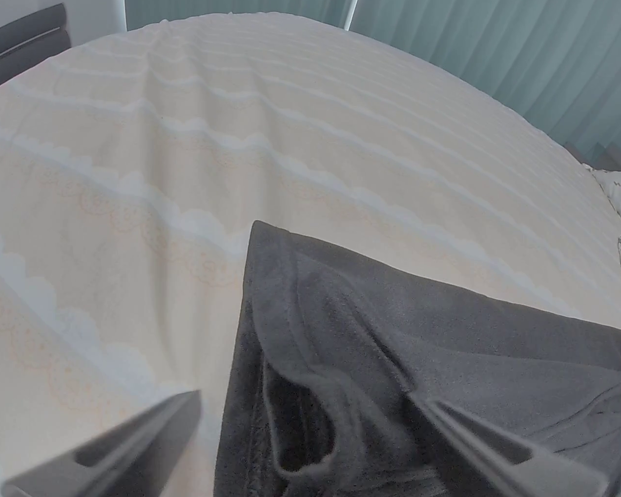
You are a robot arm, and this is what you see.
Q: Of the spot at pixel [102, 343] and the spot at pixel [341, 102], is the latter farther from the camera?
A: Yes.
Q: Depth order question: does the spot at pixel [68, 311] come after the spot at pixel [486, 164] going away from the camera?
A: No.
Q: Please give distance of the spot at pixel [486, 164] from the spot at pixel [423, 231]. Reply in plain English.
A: Somewhere around 215 millimeters.
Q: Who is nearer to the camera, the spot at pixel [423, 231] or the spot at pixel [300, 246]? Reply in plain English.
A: The spot at pixel [300, 246] is closer.
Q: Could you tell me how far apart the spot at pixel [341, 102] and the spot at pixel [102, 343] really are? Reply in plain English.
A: Looks like 299 millimeters.
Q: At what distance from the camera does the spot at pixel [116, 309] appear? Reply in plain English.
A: 87 millimeters from the camera.
